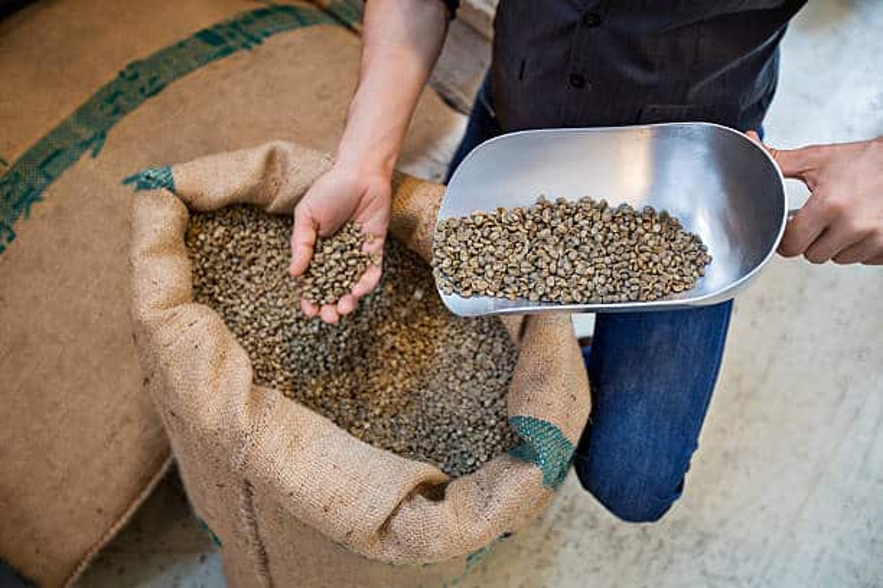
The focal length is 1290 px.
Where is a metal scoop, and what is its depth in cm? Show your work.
Position in the image: (635, 177)
Edges: (447, 189), (785, 203)
Apparent size = sqrt((785 - 447)^2 + (203 - 189)^2) = 338 px
Real size: about 25.0 cm
Distance = focal length * real size / apparent size = 1290 * 25.0 / 338 = 95.4 cm
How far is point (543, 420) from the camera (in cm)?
92.1
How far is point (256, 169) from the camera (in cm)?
100.1
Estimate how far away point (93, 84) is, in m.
1.14
